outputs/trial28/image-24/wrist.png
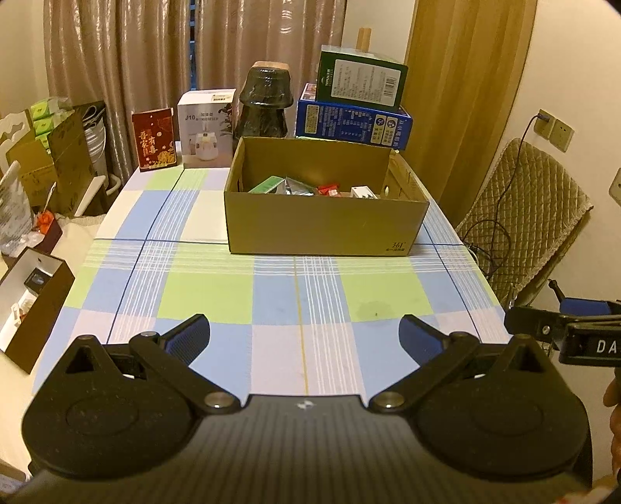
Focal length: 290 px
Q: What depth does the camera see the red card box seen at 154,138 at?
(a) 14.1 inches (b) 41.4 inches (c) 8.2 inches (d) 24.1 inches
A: (d) 24.1 inches
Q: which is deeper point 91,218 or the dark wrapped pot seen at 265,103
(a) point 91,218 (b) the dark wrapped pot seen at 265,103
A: (a) point 91,218
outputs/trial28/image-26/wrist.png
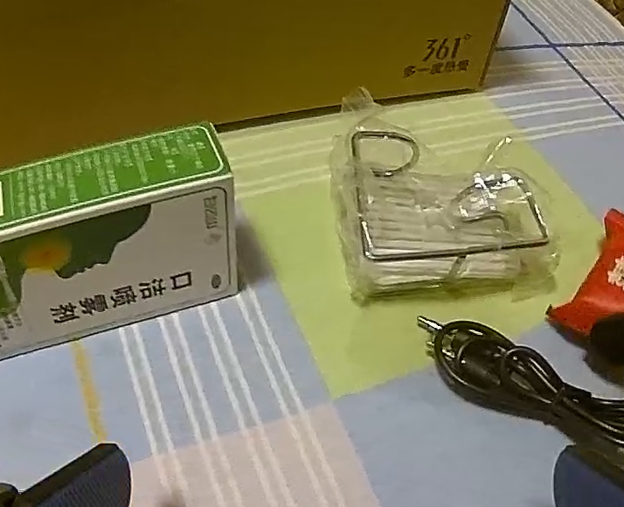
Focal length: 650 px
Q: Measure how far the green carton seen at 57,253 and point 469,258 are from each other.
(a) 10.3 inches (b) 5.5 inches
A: (b) 5.5 inches
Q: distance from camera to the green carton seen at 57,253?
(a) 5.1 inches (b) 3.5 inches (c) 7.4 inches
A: (c) 7.4 inches
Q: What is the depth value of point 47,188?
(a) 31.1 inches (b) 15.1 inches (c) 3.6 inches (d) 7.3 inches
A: (d) 7.3 inches
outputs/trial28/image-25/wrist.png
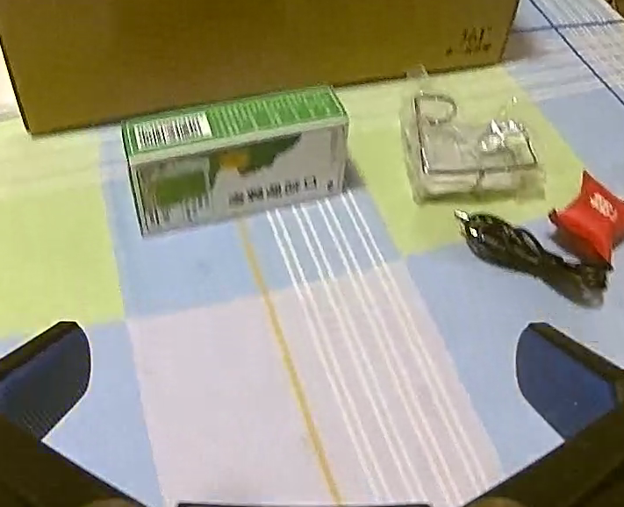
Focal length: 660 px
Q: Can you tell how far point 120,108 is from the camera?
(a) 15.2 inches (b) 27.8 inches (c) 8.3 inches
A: (a) 15.2 inches
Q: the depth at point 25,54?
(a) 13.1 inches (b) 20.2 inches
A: (a) 13.1 inches
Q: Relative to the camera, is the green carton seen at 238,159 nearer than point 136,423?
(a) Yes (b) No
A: (b) No
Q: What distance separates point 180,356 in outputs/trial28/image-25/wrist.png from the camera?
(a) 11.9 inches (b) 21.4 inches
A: (a) 11.9 inches
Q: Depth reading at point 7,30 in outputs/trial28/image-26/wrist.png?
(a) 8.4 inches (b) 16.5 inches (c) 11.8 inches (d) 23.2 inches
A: (a) 8.4 inches
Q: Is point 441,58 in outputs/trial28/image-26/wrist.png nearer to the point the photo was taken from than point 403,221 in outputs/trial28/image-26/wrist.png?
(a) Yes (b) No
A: (b) No
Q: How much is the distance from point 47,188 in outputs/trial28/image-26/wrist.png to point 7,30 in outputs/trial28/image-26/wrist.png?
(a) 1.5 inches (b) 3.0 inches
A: (b) 3.0 inches
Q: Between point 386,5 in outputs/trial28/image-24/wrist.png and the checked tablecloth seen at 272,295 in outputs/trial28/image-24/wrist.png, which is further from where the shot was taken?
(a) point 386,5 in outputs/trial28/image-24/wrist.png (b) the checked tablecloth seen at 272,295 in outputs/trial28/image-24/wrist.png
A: (a) point 386,5 in outputs/trial28/image-24/wrist.png
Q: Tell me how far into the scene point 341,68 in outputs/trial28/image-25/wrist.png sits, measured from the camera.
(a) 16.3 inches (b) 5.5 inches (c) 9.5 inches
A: (a) 16.3 inches
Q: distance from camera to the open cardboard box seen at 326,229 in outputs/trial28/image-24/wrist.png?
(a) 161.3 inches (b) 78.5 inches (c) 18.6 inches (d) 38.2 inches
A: (c) 18.6 inches
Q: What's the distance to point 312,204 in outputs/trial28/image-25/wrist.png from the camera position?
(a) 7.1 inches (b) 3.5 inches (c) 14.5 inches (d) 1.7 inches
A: (c) 14.5 inches
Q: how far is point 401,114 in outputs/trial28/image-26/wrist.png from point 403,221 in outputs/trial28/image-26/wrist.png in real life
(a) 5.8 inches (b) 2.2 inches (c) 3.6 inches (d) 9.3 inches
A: (c) 3.6 inches
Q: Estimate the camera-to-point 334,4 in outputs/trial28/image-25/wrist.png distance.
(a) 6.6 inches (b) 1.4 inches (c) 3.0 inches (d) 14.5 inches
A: (d) 14.5 inches
